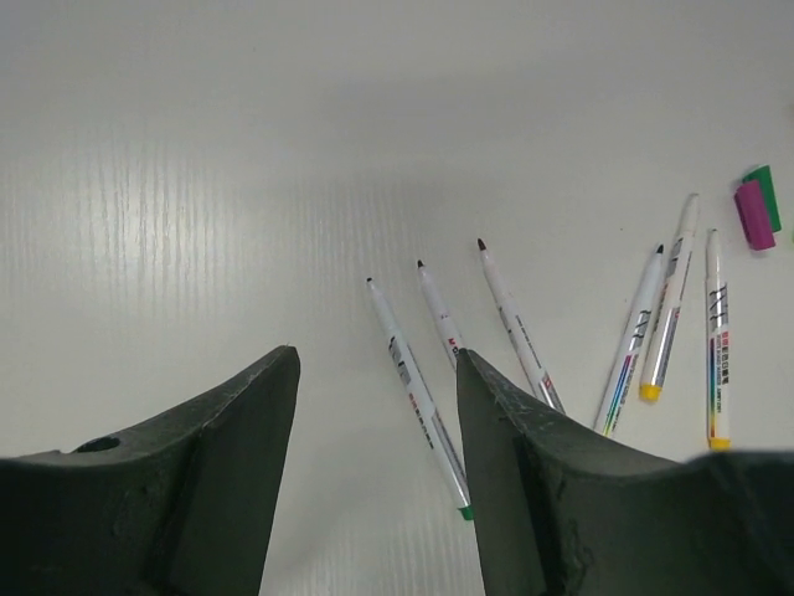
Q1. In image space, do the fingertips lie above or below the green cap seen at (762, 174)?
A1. Below.

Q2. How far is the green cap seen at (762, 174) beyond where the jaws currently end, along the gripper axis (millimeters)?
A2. 173 millimeters.

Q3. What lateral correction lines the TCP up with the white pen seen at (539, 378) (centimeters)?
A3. Right 7.3 centimeters.

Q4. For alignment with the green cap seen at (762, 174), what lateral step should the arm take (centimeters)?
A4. Right 22.4 centimeters.

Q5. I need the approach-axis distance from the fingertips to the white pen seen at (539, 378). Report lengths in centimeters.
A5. 5.2 centimeters.

